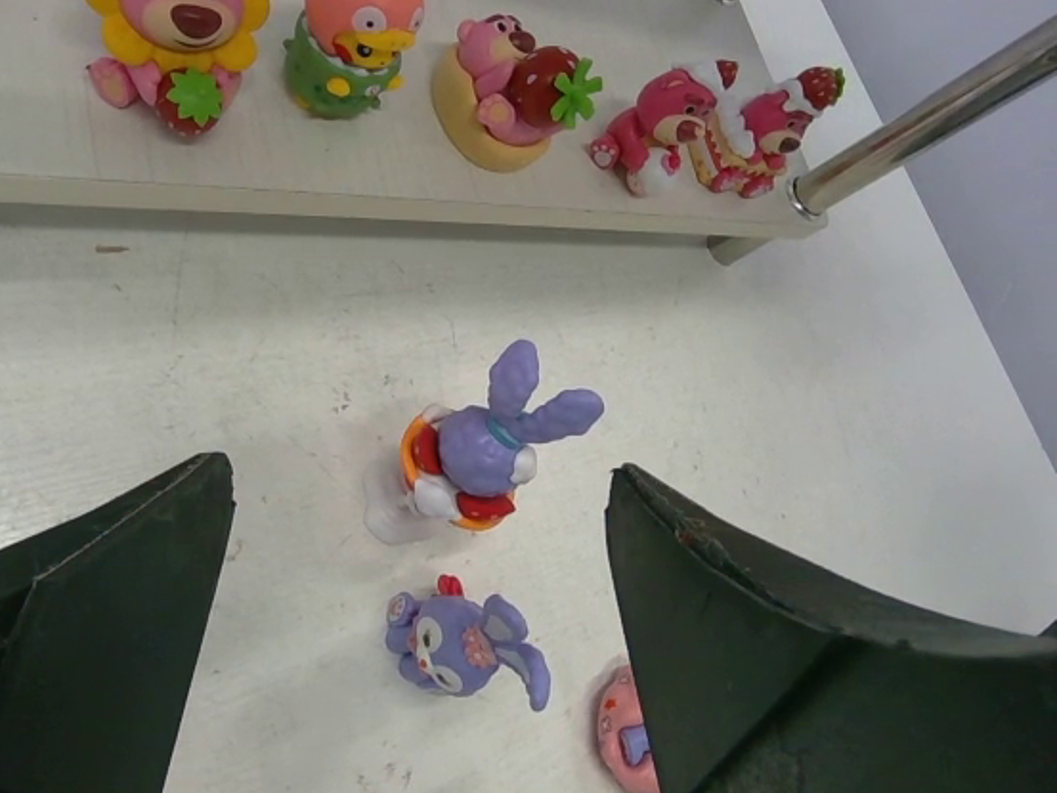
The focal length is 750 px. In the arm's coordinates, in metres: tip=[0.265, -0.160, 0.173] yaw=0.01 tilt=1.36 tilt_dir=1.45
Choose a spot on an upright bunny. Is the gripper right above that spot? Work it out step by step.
Upright bunny: pixel (482, 444)
Where the gripper would land: (218, 595)
Error right in the picture ≈ 0.067 m
Error up in the picture ≈ 0.047 m
Picture right, in the arm's axes = (cos(yaw), sin(yaw)) = (cos(0.01), sin(0.01)) = (1.000, 0.010)
Picture up, in the arm's axes = (-sin(yaw), cos(yaw)) = (-0.010, 1.000)
Move = error right × picture right + error up × picture up = 0.067 × (1.000, 0.010) + 0.047 × (-0.010, 1.000) = (0.067, 0.048) m
Target = tip + move = (0.265, -0.160) + (0.067, 0.048) = (0.332, -0.112) m
Length of the move = √(0.067² + 0.048²) = 0.082 m
Lined up (within 0.02 m)? 0.082 ≥ 0.02, so no
